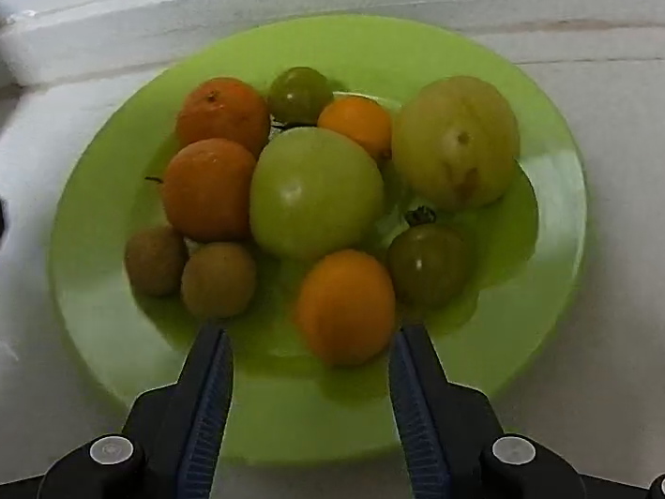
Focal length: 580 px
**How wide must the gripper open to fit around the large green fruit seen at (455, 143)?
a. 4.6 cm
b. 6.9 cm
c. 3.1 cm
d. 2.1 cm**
a

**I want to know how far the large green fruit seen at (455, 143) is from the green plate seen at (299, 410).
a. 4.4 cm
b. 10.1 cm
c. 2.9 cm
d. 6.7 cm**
b

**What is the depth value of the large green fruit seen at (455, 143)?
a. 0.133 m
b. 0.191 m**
b

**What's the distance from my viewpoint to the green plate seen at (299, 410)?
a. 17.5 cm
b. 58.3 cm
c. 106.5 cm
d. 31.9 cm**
a

